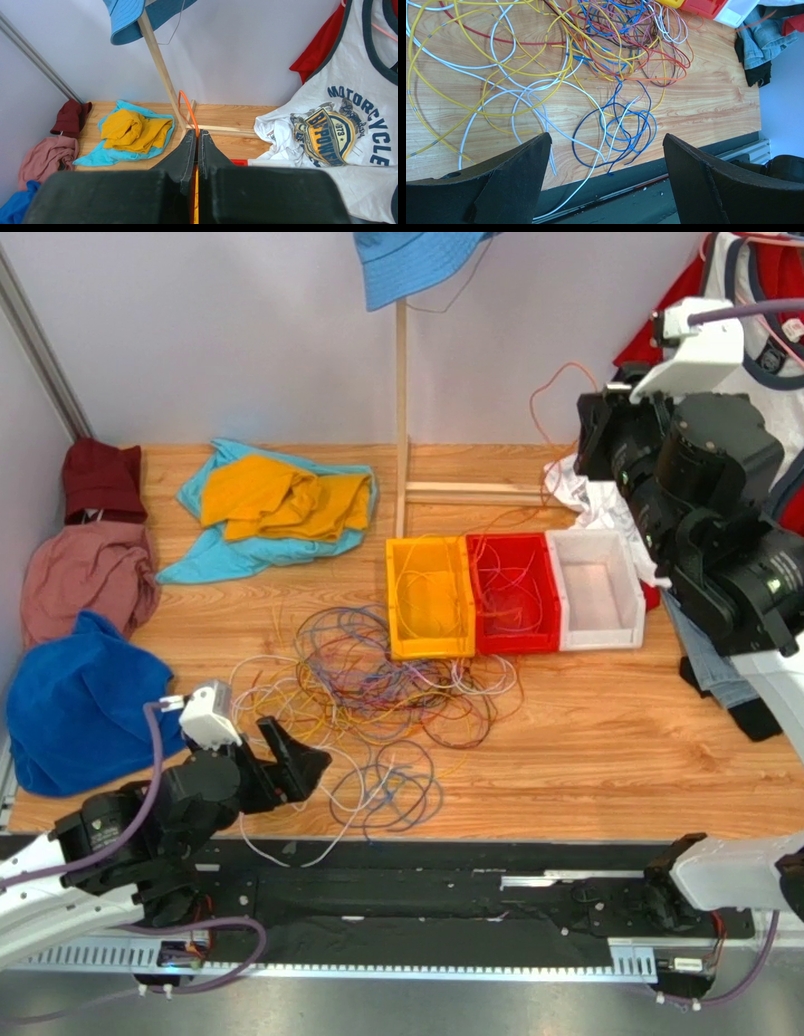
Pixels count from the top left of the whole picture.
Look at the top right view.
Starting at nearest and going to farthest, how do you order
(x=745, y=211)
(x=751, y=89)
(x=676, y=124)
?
(x=745, y=211) < (x=676, y=124) < (x=751, y=89)

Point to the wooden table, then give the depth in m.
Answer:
[709,103], 0.453 m

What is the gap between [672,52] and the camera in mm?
376

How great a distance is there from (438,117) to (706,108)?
45.6cm

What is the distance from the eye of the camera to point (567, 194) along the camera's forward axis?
252 millimetres

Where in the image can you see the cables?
[611, 130]

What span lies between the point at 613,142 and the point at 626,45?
14.2 centimetres

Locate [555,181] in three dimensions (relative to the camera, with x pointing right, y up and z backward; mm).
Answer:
(-61, -79, -235)

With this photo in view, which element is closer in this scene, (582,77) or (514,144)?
(514,144)

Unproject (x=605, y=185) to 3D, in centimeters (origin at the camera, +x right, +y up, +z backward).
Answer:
(-0.3, -10.2, -28.8)

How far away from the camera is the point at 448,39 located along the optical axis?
0.180 meters

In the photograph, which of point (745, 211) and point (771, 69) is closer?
point (745, 211)

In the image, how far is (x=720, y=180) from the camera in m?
0.075

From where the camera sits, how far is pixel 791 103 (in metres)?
0.625

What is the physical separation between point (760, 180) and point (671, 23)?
1.233ft

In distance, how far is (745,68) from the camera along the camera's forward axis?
570mm

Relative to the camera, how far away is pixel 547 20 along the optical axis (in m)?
0.236

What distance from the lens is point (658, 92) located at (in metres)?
0.349

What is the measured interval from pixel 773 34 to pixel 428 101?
0.747m
